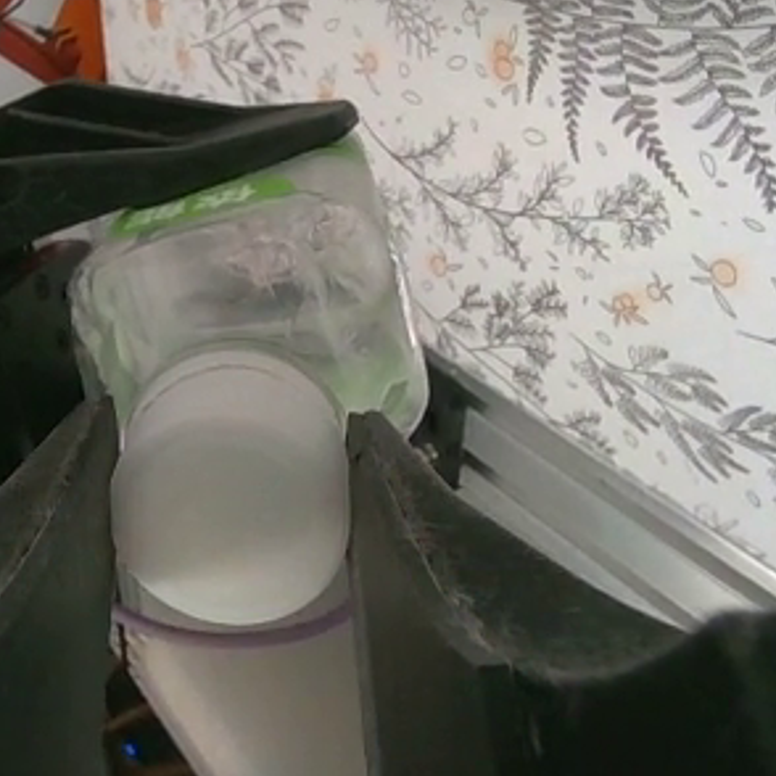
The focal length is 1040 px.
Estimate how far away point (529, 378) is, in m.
0.402
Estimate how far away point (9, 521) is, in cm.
9.7
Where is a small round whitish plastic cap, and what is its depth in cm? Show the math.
Pixel: (233, 460)
Edges: (230, 349), (230, 624)
Size in pixels = 624 - 349 = 275 px
True size: about 3.6 cm
Depth = focal length * true size / size in pixels = 1040 * 3.6 / 275 = 13.6 cm
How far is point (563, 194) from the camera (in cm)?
35.9
